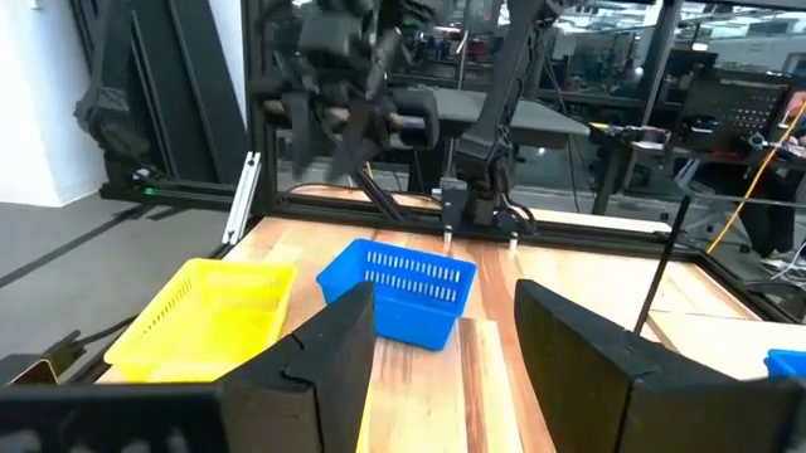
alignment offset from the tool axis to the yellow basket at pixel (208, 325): 22.3 cm to the left / 18.8 cm down
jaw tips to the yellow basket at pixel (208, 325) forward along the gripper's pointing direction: 26.5 cm
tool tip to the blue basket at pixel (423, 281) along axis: 34.9 cm
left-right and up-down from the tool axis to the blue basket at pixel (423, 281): 0.4 cm to the right / 18.1 cm down
